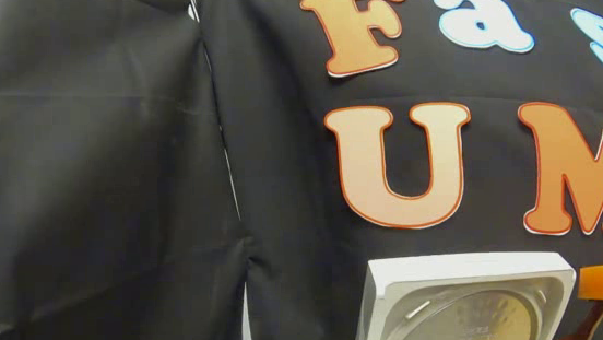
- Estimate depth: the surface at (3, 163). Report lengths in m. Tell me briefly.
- The distance from the camera to the surface at (3, 163) is 0.373 m.
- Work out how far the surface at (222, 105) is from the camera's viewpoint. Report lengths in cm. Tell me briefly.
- The surface at (222, 105) is at a depth of 98.2 cm.
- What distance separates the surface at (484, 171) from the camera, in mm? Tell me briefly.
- In camera coordinates, the surface at (484, 171) has a depth of 685 mm.
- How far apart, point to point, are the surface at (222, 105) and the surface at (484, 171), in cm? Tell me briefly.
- The distance from the surface at (222, 105) to the surface at (484, 171) is 70.6 cm.
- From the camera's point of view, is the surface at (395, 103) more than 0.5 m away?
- Yes
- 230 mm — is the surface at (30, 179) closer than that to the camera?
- No
